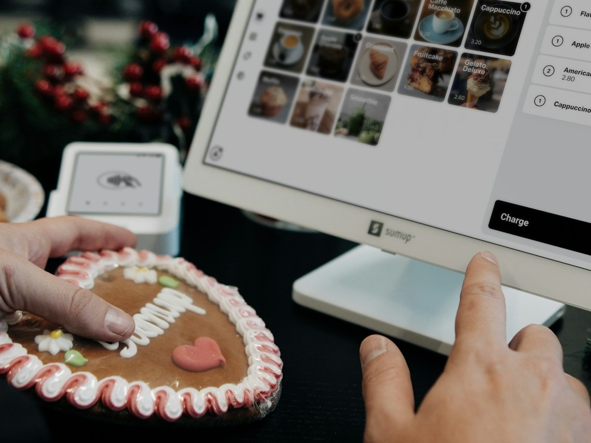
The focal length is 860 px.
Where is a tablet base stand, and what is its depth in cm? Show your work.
Location: (405, 297)
Opposite edges: (296, 281), (557, 318)
Apparent span = sqrt((557 - 296)**2 + (318 - 281)**2) = 264 px
True span ~ 16.5 cm
Distance = focal length * true span / apparent span = 860 * 16.5 / 264 = 53.8 cm
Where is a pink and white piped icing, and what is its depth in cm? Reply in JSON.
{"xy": [138, 389], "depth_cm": 41.9}
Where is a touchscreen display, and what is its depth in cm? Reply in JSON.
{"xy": [474, 89], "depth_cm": 51.1}
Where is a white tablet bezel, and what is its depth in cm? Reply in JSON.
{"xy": [457, 244], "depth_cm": 49.9}
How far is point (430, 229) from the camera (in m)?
0.51
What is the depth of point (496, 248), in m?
0.49
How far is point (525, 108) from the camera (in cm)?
49.4
